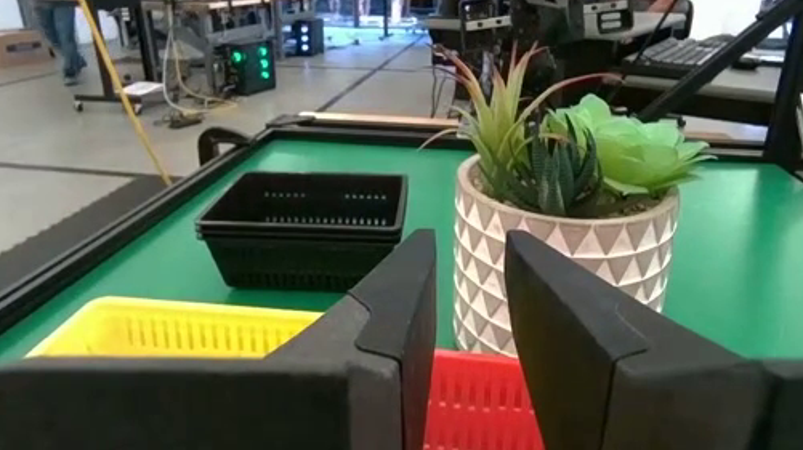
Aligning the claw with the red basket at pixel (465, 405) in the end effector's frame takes 1 centimeter to the right and 13 centimeters down.
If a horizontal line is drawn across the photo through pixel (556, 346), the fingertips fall above it.
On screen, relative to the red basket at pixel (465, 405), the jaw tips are higher.
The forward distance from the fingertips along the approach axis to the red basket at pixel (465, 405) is 10 centimeters.
